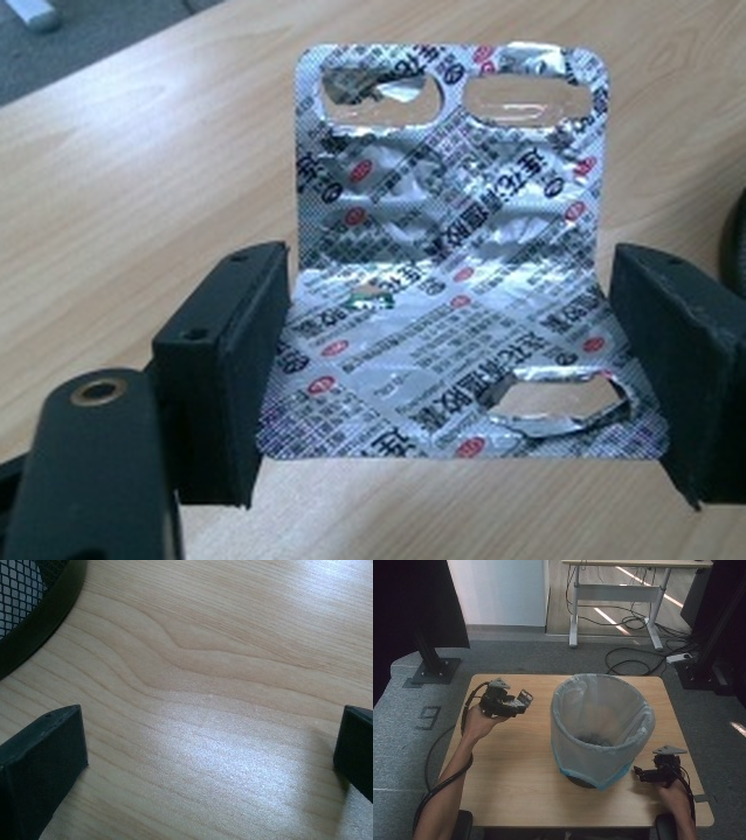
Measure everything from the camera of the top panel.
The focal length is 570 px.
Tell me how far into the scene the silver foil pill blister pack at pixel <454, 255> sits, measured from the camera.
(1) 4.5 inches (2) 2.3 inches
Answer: 1
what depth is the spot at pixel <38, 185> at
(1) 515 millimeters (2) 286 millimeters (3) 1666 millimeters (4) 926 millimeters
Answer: 2
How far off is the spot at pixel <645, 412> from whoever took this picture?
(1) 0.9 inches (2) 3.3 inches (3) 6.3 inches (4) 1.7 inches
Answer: 2
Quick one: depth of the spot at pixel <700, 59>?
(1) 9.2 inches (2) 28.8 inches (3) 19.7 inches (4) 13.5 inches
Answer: 4
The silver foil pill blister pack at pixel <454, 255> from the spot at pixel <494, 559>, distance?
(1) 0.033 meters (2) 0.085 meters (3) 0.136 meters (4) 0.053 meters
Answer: 3
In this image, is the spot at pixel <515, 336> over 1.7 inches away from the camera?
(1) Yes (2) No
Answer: 1
